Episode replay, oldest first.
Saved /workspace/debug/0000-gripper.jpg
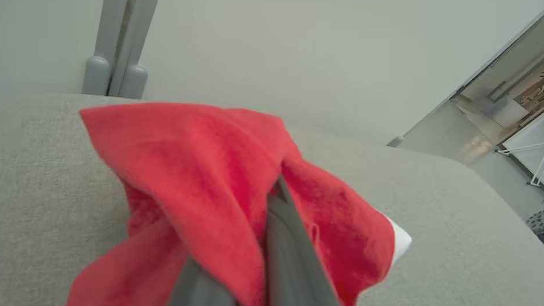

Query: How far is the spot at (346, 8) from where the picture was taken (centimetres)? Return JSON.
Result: {"value_cm": 60.1}
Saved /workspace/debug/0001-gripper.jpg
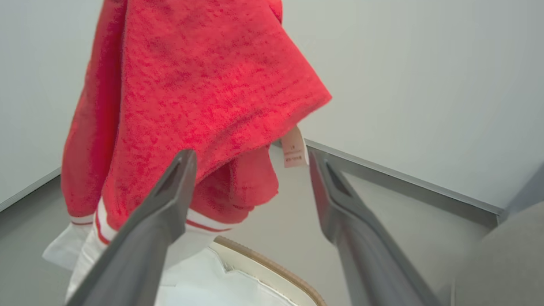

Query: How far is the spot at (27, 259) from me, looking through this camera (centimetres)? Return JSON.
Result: {"value_cm": 52.0}
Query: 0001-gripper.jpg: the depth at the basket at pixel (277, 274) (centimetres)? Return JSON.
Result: {"value_cm": 42.3}
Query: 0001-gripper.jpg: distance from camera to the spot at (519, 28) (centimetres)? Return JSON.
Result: {"value_cm": 48.0}
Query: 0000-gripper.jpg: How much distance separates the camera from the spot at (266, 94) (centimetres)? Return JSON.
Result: {"value_cm": 72.3}
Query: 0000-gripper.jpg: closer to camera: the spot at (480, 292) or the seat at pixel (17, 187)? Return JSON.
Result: {"value": "seat at pixel (17, 187)"}
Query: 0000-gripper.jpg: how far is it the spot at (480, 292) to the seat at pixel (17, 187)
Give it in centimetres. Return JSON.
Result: {"value_cm": 53.3}
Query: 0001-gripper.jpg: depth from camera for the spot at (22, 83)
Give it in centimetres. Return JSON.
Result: {"value_cm": 47.2}
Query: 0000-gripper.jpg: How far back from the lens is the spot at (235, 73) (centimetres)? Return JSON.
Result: {"value_cm": 63.9}
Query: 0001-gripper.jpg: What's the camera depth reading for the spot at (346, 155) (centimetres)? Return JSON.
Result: {"value_cm": 76.4}
